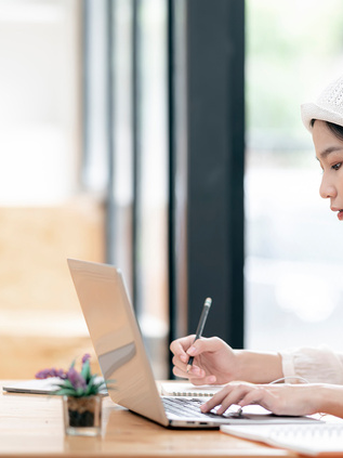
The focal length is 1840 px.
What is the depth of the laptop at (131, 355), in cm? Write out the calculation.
Endpoints: (69, 258), (288, 421)
True span ≈ 38.0 cm
Span in the image = √((288 − 69)² + (421 − 258)²) = 273 px
Distance from the camera = focal length × true span ÷ span in the image = 1840 × 38.0 ÷ 273 = 256.1 cm
